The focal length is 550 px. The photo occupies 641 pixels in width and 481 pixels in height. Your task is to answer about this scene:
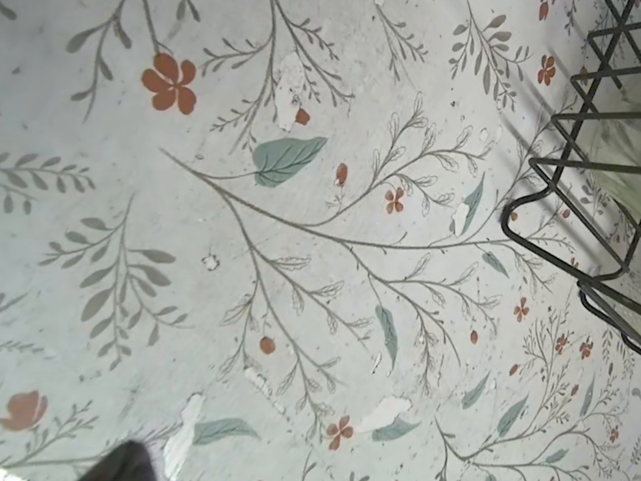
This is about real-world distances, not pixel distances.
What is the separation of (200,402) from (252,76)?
4.57 inches

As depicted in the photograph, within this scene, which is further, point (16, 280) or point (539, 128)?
point (539, 128)

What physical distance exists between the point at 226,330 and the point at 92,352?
0.044 metres

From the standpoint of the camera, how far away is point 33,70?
17.2 cm

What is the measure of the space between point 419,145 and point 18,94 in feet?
0.503

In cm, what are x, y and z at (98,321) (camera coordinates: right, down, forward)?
(-7.0, 2.3, 20.1)

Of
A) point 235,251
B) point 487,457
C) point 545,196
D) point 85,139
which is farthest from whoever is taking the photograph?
point 487,457

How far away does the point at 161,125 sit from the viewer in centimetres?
19.3

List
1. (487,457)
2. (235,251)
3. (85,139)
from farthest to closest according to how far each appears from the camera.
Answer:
(487,457) → (235,251) → (85,139)

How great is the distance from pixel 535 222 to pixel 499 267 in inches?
1.45

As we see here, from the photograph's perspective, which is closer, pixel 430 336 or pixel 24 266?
pixel 24 266

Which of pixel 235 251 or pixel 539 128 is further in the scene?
pixel 539 128

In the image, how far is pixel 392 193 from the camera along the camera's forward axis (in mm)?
251

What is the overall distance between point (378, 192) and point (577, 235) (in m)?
0.172

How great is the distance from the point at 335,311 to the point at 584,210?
0.194 metres

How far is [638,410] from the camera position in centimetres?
45.1

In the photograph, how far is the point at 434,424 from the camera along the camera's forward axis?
306 millimetres

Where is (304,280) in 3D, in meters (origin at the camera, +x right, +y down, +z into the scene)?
(-0.005, 0.014, 0.238)

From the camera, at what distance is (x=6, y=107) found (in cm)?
17.1

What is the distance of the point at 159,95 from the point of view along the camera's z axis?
19.0 centimetres

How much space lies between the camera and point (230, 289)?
0.222m

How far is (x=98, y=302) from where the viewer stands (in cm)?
20.0

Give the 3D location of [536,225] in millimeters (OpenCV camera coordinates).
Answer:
(130, -8, 315)
